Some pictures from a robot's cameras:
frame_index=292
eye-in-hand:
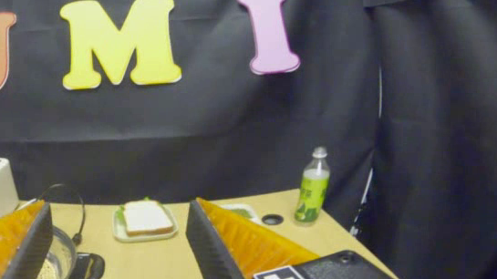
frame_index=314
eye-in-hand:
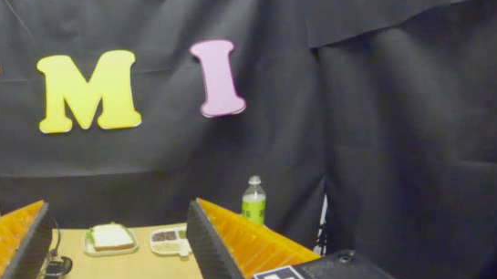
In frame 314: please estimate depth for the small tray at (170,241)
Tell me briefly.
About 77.6 cm.

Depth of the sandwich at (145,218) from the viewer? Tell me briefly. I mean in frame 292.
Approximately 63.8 cm.

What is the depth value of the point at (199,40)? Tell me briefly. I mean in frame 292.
Maybe 87.2 cm.

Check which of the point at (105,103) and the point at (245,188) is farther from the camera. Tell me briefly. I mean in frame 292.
The more distant is the point at (245,188).

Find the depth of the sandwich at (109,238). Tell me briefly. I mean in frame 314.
Roughly 70.7 cm.

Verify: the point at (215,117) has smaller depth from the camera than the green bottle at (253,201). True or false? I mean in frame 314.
false

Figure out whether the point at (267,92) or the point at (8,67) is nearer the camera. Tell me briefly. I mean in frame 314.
The point at (8,67) sits closer.

